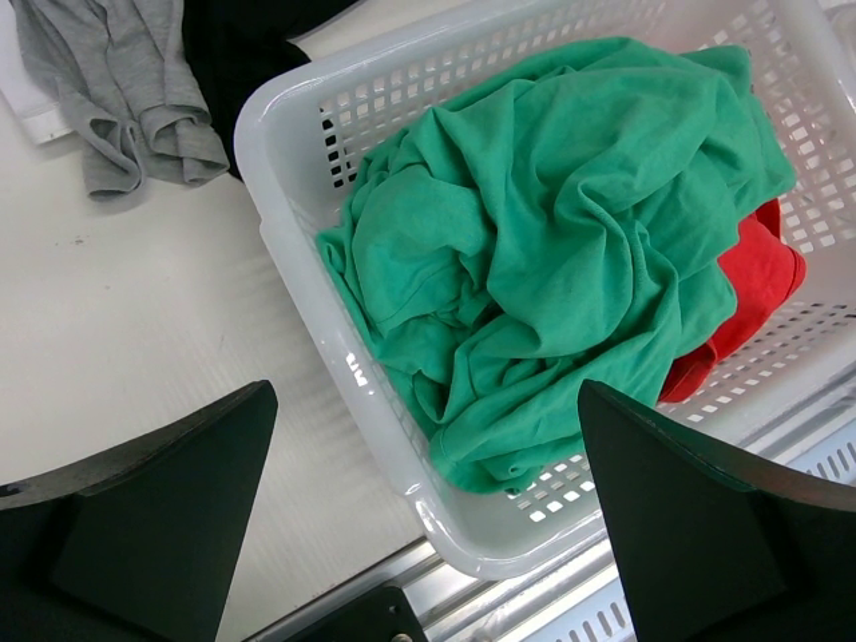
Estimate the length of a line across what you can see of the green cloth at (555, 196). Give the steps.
Actual span: about 19.4 cm
Edges: (491, 79), (661, 387)
Apparent span = sqrt((661 - 491)^2 + (387 - 79)^2) = 352 px
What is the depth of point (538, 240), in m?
0.26
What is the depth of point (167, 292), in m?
0.33
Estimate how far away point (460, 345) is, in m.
0.27
